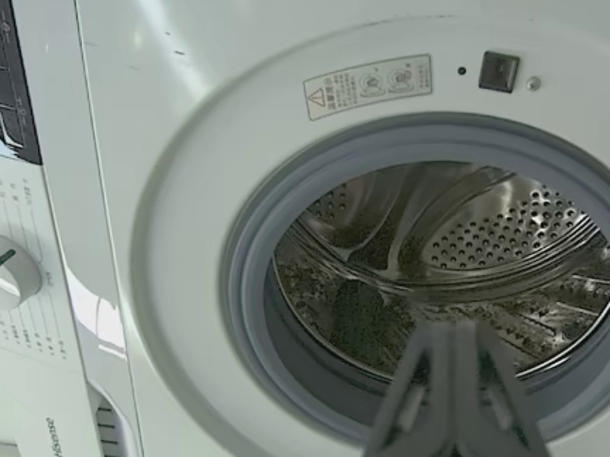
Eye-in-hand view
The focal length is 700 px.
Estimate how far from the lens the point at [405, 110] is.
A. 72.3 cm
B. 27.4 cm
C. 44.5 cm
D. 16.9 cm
C.

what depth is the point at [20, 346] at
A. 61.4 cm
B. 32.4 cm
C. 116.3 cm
A.

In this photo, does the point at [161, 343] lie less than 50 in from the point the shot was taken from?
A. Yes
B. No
A.

